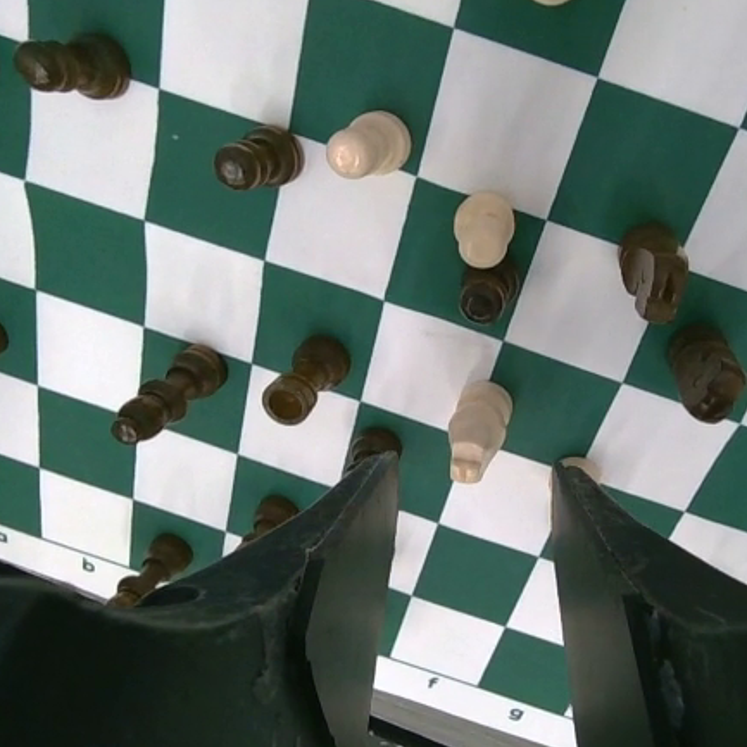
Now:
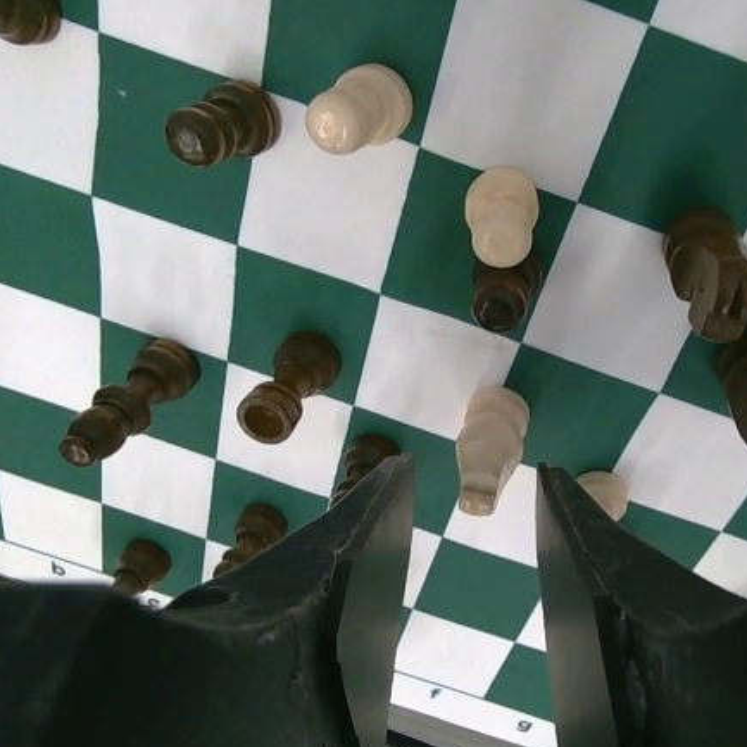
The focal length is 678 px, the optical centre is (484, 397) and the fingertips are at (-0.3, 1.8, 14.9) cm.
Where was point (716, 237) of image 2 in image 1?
[657, 242]
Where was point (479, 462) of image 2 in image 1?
[466, 435]
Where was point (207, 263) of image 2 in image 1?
[238, 276]
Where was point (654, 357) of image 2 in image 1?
[616, 351]
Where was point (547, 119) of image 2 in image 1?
[520, 153]
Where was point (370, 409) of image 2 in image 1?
[374, 404]
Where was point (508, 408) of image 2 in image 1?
[493, 397]
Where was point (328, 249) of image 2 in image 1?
[341, 263]
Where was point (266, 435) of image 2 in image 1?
[287, 417]
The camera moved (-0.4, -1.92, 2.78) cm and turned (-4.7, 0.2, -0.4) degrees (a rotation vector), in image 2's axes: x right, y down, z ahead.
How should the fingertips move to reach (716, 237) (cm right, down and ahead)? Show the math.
In image 1: (657, 242)
Lens distortion: small
With the camera's turn undone = (657, 242) rotated by (4.7, -0.2, 0.4) degrees = (660, 184)
Parallax in x = 660 - 716 = -56 px
Pixels from centre = 660 - 484 = 176 px
Depth = (focal length * move right - pixels from centre * move ahead) / parallax = (678 * (-0.4) - 176 * 2.78) / (-56) = (-271.2 - 489.28) / (-56) = -760.48 / (-56) = 13.6 cm
Right of the camera = (x - centre x) * depth / focal length = (716 - 484) * 13.6 / 678 = 4.7 cm
Down from the camera = (y - centre y) * depth / focal length = (237 - 397) * 13.6 / 678 = -3.2 cm
Offset = (right, down, depth) - fingertips = (4.7, -3.2, 13.6) - (-0.3, 1.8, 14.9) = (5.0, -5.0, -1.3) cm
If I closed now, would that point be between the fingertips? no
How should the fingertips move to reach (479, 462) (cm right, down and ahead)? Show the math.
In image 1: (466, 435)
Lens distortion: small
With the camera's turn undone = (466, 435) rotated by (4.7, -0.2, 0.4) degrees = (464, 379)
Parallax in y = 379 - 462 = -83 px
Pixels from centre = 379 - 397 = -18 px
Depth = (focal length * move down - pixels from centre * move ahead) / parallax = (678 * (-1.92) - (-18) * 2.78) / (-83) = (-1301.76 - (-50.04)) / (-83) = -1251.72 / (-83) = 15.1 cm
Right of the camera = (x - centre x) * depth / focal length = (479 - 484) * 15.1 / 678 = -0.1 cm
Down from the camera = (y - centre y) * depth / focal length = (462 - 397) * 15.1 / 678 = 1.4 cm
Offset = (right, down, depth) - fingertips = (-0.1, 1.4, 15.1) - (-0.3, 1.8, 14.9) = (0.2, -0.4, 0.2) cm
If I closed now, would that point be between the fingertips? yes
